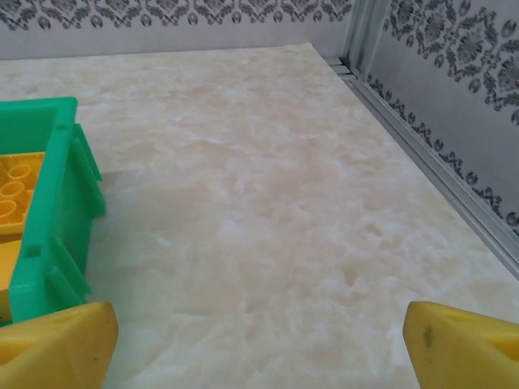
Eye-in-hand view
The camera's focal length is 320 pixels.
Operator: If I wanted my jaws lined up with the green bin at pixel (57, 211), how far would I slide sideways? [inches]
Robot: 4 inches to the left
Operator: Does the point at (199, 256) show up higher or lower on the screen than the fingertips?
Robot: Higher
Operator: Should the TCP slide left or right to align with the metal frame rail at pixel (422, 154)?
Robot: Right
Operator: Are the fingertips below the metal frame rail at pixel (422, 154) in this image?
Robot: Yes
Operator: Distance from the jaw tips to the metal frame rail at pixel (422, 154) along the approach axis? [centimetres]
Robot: About 28 centimetres
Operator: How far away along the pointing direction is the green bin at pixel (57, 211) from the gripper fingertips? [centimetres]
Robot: About 6 centimetres
